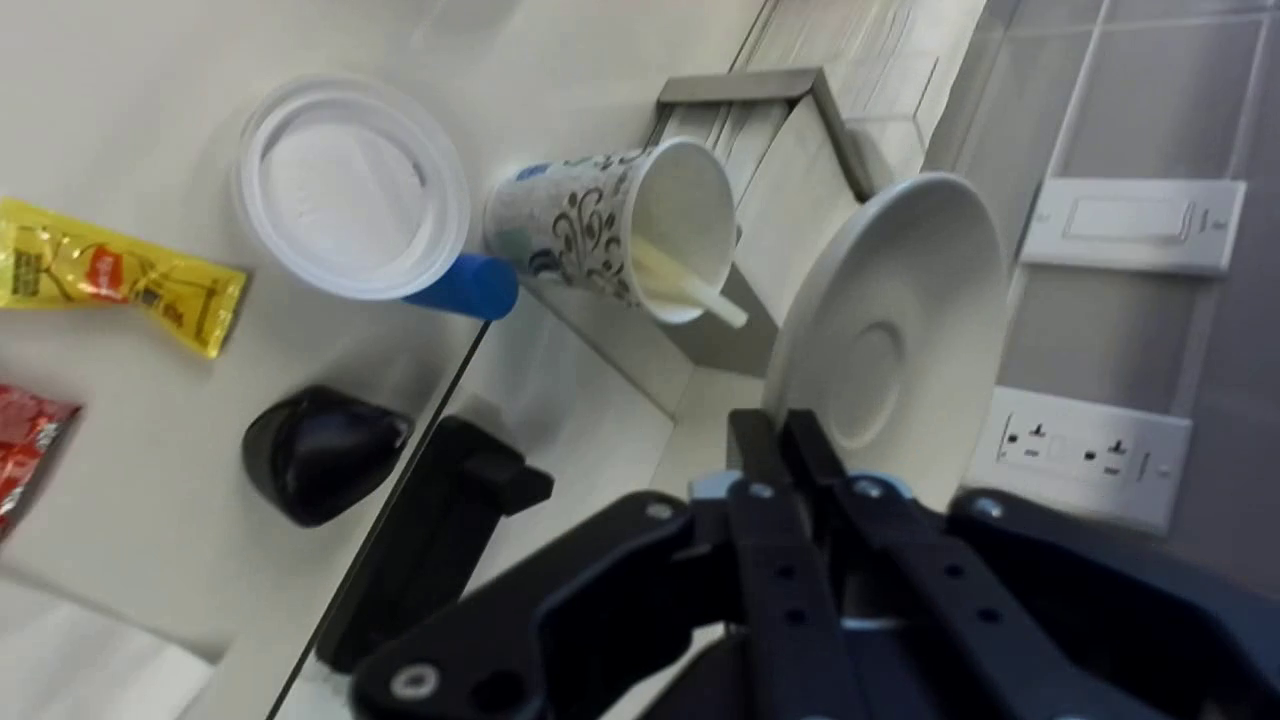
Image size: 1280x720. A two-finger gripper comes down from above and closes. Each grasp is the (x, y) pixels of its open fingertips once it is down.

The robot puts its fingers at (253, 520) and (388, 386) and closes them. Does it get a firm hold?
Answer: Yes

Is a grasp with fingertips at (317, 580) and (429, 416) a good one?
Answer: No

